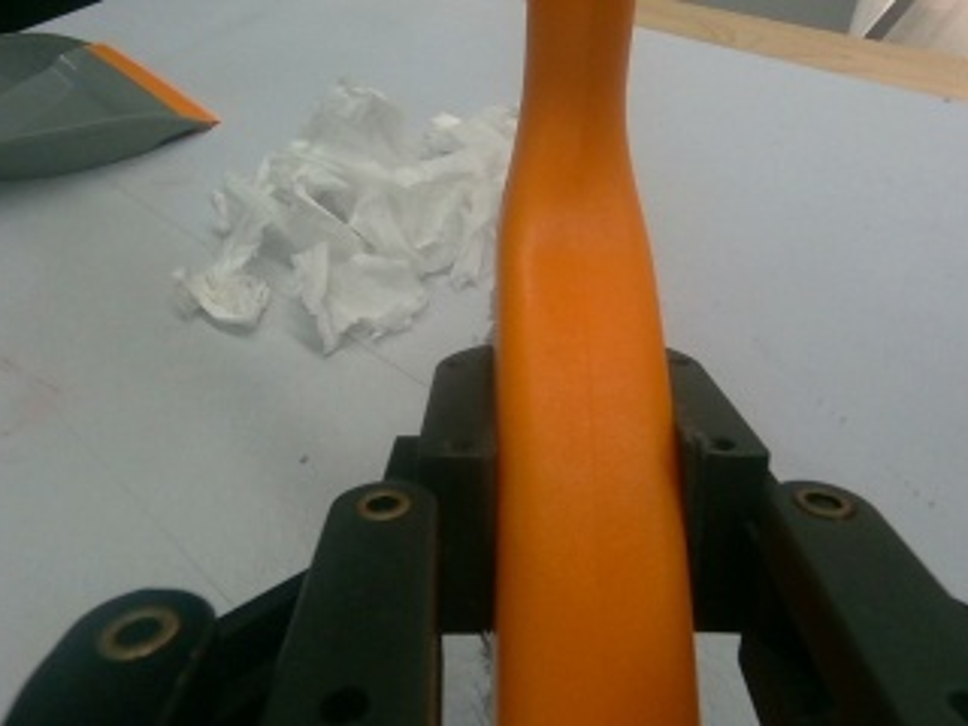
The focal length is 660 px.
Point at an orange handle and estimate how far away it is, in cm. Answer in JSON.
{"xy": [597, 663], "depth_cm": 6.9}
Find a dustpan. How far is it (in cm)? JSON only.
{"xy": [22, 104], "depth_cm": 41.6}
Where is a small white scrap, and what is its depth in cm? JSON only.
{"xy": [364, 207], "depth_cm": 27.3}
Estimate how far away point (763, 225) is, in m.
0.282
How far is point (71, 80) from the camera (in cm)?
43.5
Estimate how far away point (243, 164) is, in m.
0.349
